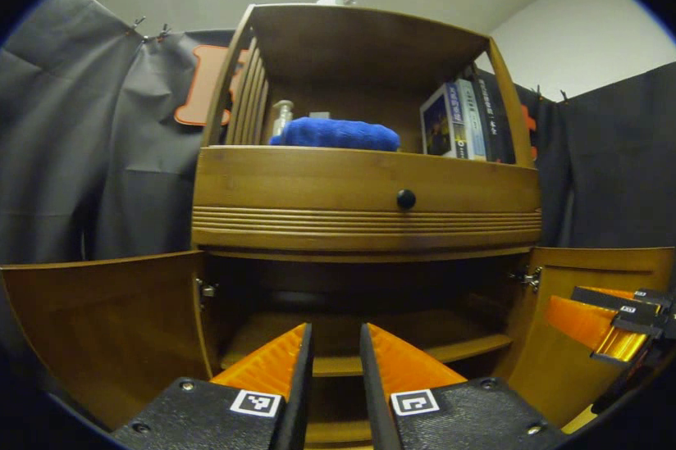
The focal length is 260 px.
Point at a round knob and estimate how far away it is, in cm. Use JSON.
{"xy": [405, 197], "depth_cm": 31.3}
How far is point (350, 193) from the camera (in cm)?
31.6
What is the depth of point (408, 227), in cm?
31.8
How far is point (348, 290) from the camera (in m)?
0.62
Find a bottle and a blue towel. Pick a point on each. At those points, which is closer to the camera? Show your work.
Bottle: pixel (285, 104), depth ≈ 56.7 cm
Blue towel: pixel (307, 131), depth ≈ 36.1 cm
Comparison: 36.1 < 56.7
Closer to the camera: blue towel
